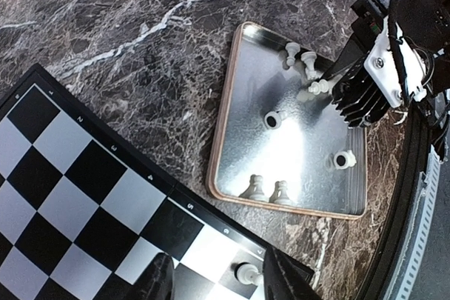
1. From fingertips to the pawn at pixel (280, 197), what's the distance?
Around 11.9 cm, I'd say.
2. What side-to-side motion aligns the claw with the tray at pixel (294, 152)?
Approximately 7.1 cm right.
3. Along the gripper's forward direction, how far do the fingertips have left to the tray at pixel (294, 152)?
13.3 cm or so.
